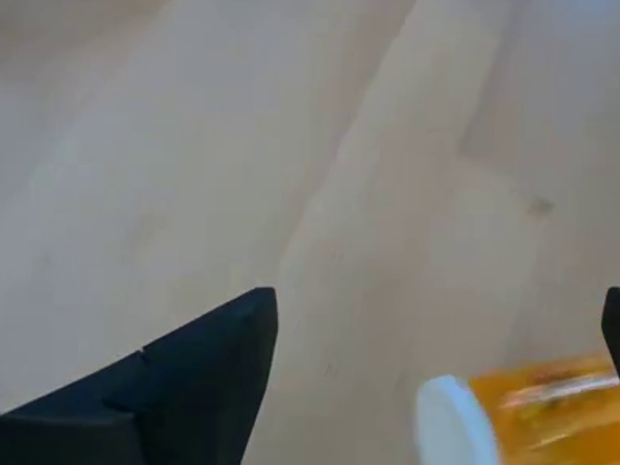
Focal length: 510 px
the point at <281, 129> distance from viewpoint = 21.0 cm.
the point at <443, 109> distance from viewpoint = 22.1 cm.
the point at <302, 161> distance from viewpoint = 20.6 cm.
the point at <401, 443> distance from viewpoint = 17.5 cm.
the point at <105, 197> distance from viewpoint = 19.4 cm.
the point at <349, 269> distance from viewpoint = 19.4 cm.
